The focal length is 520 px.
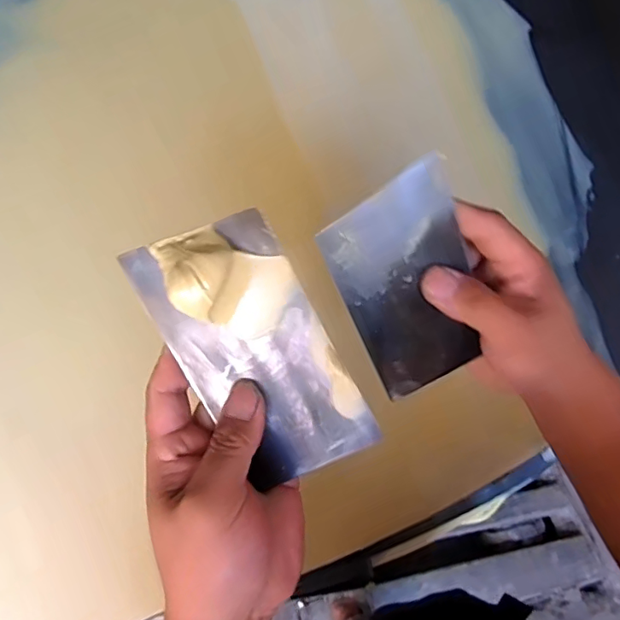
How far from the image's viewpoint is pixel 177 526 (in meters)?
0.230

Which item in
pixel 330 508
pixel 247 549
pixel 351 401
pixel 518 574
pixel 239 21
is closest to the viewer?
pixel 247 549

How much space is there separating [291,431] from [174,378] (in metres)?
0.064

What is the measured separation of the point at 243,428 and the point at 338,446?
49 millimetres

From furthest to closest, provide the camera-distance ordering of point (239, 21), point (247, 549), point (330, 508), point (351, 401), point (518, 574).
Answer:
point (518, 574) > point (330, 508) > point (239, 21) > point (351, 401) > point (247, 549)

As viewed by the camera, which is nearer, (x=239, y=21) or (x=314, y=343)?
(x=314, y=343)

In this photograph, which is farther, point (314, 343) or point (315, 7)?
point (315, 7)

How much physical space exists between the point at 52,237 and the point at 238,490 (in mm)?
306

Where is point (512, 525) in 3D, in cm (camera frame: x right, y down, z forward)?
(53.0, 56.4, 136.6)

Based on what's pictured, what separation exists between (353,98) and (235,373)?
1.130 ft

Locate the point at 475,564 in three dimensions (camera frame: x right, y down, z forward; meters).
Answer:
(0.418, 0.642, 1.321)

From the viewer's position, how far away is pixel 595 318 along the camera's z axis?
491 mm

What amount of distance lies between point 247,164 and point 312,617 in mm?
1139

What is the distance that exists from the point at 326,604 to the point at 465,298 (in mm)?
1189

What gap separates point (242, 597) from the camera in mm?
233

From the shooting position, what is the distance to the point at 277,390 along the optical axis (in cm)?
25.9

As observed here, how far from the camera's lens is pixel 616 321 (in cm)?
49.8

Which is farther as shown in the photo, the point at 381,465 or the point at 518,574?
the point at 518,574

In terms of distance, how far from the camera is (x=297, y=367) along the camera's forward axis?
0.835 ft

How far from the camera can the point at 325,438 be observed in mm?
261

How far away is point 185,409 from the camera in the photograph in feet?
0.865

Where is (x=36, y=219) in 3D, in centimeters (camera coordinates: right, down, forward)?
(-22.5, -7.4, 43.0)

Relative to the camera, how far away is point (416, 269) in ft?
0.936
